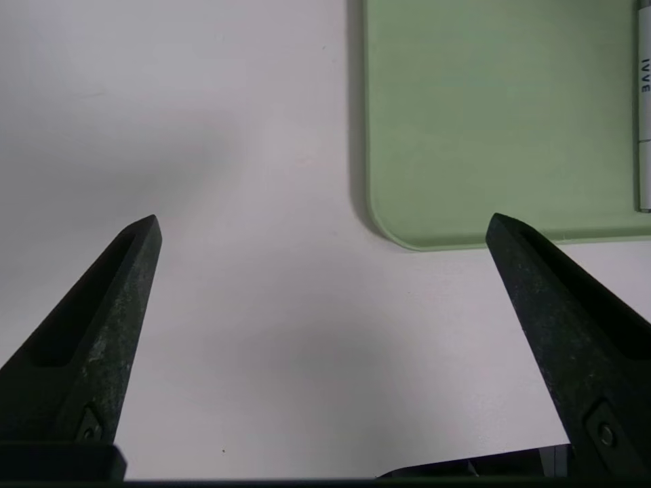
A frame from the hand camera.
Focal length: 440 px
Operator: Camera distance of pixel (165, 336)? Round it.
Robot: I'd estimate 24cm.
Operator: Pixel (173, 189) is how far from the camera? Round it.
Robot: The depth is 24cm.
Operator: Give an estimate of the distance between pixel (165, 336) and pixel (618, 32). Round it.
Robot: It comes to 34cm.
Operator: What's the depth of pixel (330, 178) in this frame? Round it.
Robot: I'd say 26cm.
